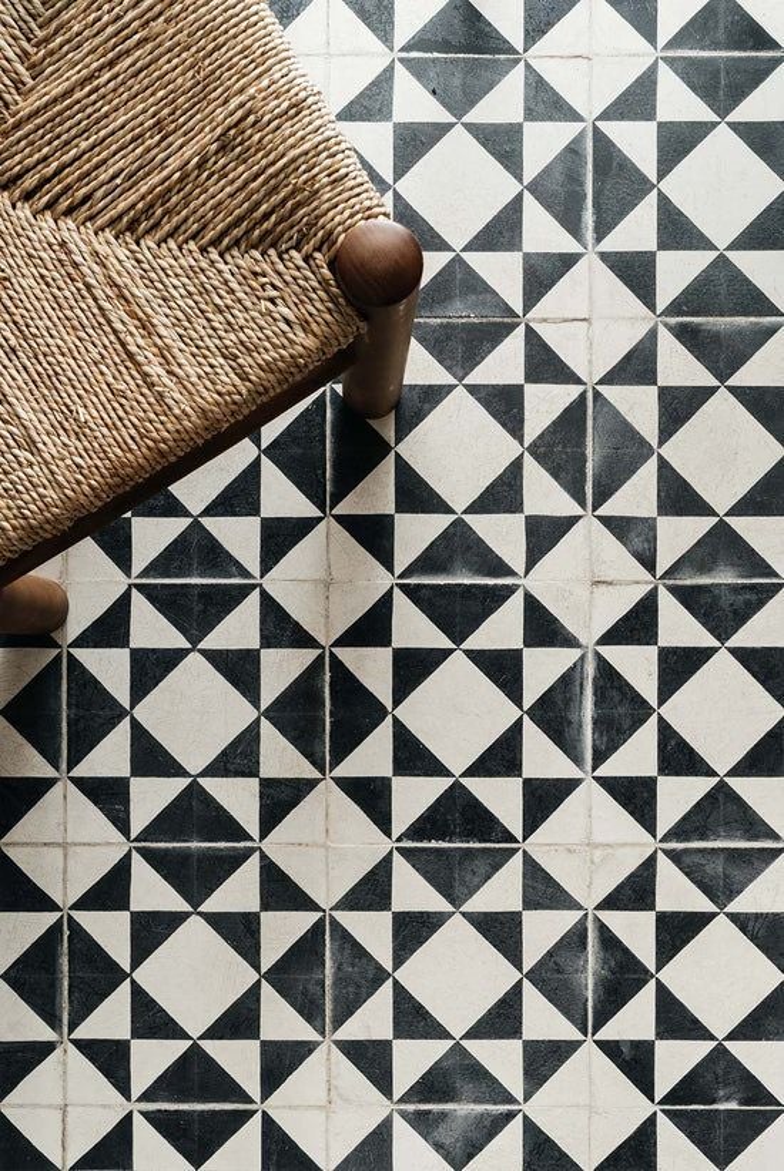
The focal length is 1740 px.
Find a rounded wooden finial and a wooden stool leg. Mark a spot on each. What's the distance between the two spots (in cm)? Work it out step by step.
Rounded wooden finial: pixel (378, 264), depth ≈ 92.2 cm
Wooden stool leg: pixel (384, 309), depth ≈ 93.7 cm
Gap across the image ≈ 2.2 cm
Depth gap = 93.7 - 92.2 = 1.5 cm
Distance = sqrt(gap across the image^2 + depth gap^2) = sqrt(2.2^2 + 1.5^2) = 2.7 cm
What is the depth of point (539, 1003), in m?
1.241
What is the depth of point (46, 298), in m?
0.943
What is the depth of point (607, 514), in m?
1.253
